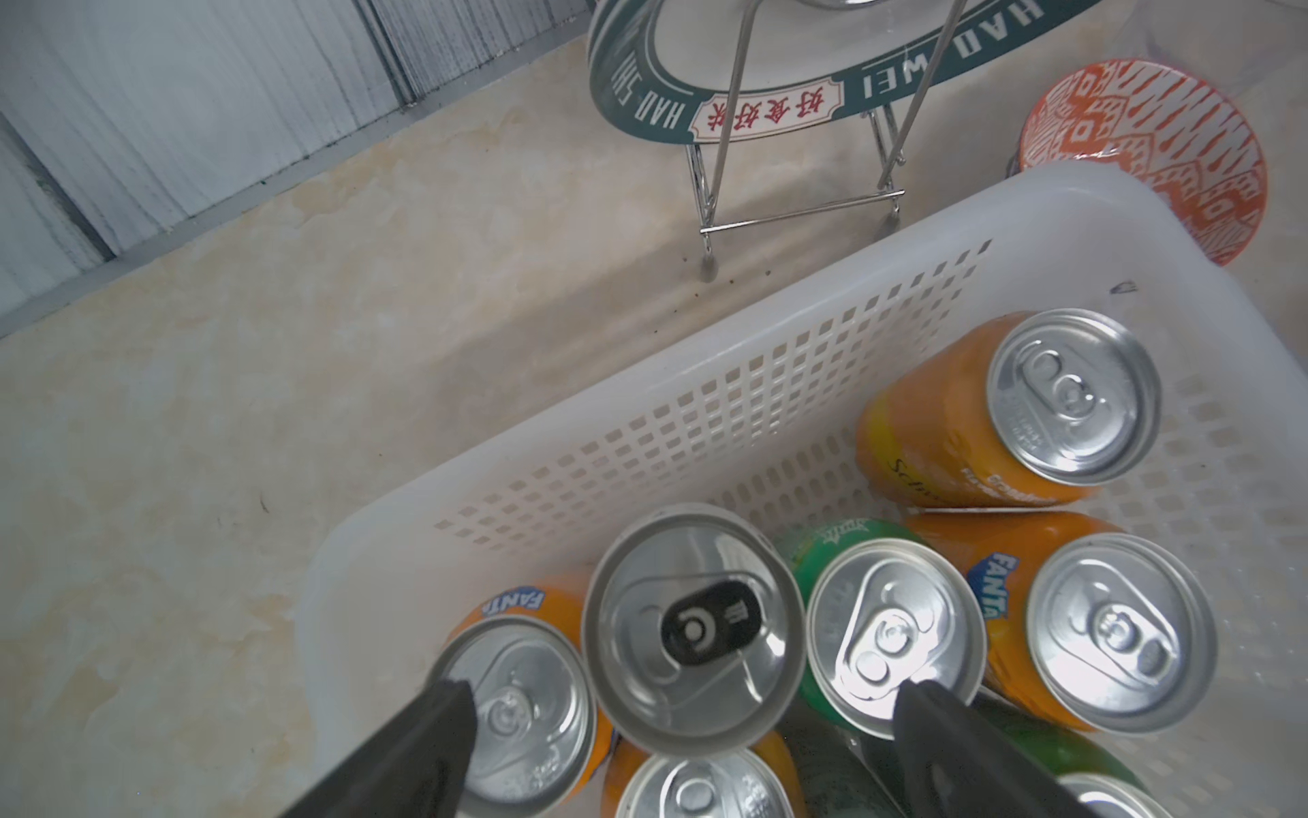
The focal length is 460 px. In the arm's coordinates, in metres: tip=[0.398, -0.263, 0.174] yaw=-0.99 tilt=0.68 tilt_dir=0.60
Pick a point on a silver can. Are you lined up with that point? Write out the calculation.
Silver can: at (695, 629)
Where the gripper would land, going straight down: (667, 666)
Offset right in the picture ≈ 0.006 m
Offset up in the picture ≈ 0.008 m
Picture right, in the arm's axes = (cos(yaw), sin(yaw)) = (cos(-0.99), sin(-0.99)) = (0.549, -0.836)
Picture up, in the arm's axes = (-sin(yaw), cos(yaw)) = (0.836, 0.549)
Move = offset right × picture right + offset up × picture up = 0.006 × (0.549, -0.836) + 0.008 × (0.836, 0.549) = (0.010, -0.001) m
Target = tip + move = (0.398, -0.263) + (0.010, -0.001) = (0.408, -0.264) m
Length of the move = √(0.010² + (-0.001)²) = 0.010 m
Lined up (within 0.02 m)? 0.010 < 0.02, so yes
